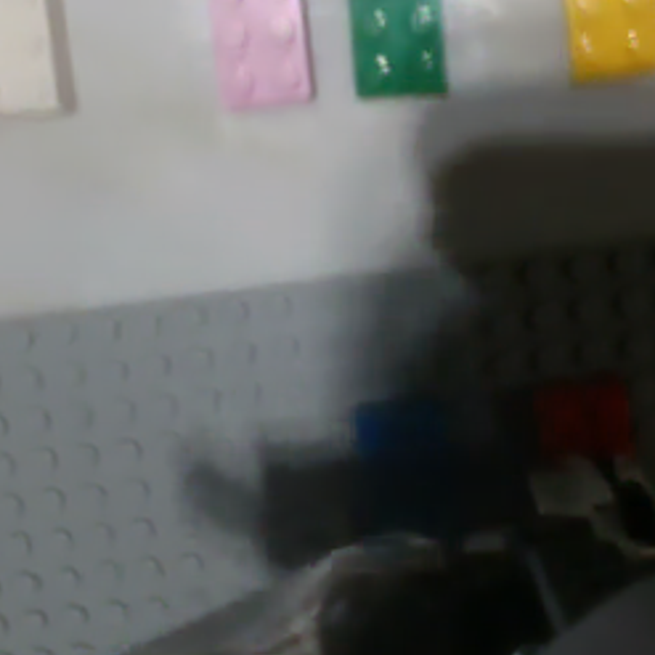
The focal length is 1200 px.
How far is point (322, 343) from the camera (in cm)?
21.7
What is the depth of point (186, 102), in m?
0.212
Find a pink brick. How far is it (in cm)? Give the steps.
Position in the image: (263, 75)
Endpoints: (213, 14), (300, 5)
Apparent span = √((300 - 213)² + (14 - 5)²) = 87 px
True span ≈ 1.5 cm
Depth = focal length × true span / apparent span = 1200 × 1.5 / 87 = 20.7 cm
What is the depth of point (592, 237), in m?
0.212
